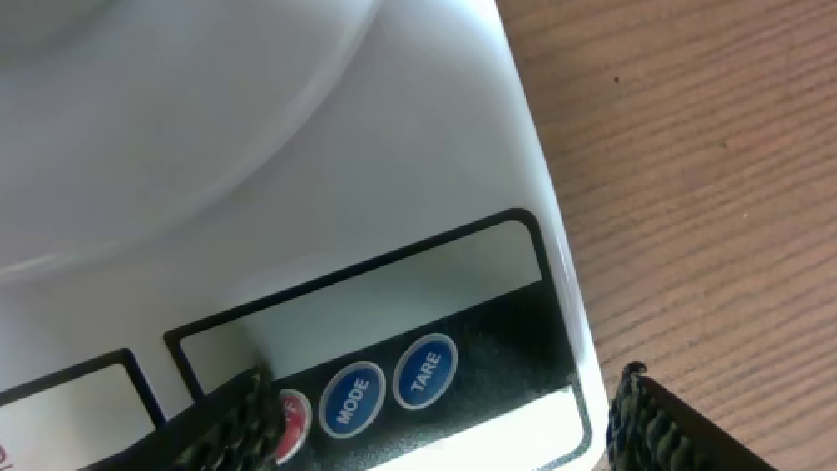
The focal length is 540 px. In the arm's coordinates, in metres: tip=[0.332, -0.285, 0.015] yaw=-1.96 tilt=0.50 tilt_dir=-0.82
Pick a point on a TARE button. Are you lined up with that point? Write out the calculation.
TARE button: pixel (425, 370)
Spot straight below the gripper: (435, 395)
Offset right in the image ≈ -0.002 m
Offset up in the image ≈ 0.006 m
Image right, in the arm's axes = (cos(yaw), sin(yaw)) = (cos(-1.96), sin(-1.96)) = (-0.379, -0.925)
Image up, in the arm's axes = (-sin(yaw), cos(yaw)) = (0.925, -0.379)
Move = offset right · image right + offset up · image up = -0.002 · (-0.379, -0.925) + 0.006 · (0.925, -0.379) = (0.006, 0.000) m
Target = tip + move = (0.332, -0.285) + (0.006, 0.000) = (0.338, -0.285) m
Distance to move = √(0.006² + 0.000²) = 0.006 m
Lined up (within 0.02 m)? 0.006 < 0.02, so yes
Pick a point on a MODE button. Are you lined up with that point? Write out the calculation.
MODE button: pixel (353, 401)
Spot straight below the gripper: (435, 395)
Offset right in the image ≈ -0.015 m
Offset up in the image ≈ 0.000 m
Image right, in the arm's axes = (cos(yaw), sin(yaw)) = (cos(-1.96), sin(-1.96)) = (-0.379, -0.925)
Image up, in the arm's axes = (-sin(yaw), cos(yaw)) = (0.925, -0.379)
Move = offset right · image right + offset up · image up = -0.015 · (-0.379, -0.925) + 0.000 · (0.925, -0.379) = (0.006, 0.014) m
Target = tip + move = (0.332, -0.285) + (0.006, 0.014) = (0.338, -0.271) m
Distance to move = √(0.006² + 0.014²) = 0.015 m
Lined up (within 0.02 m)? 0.015 < 0.02, so yes
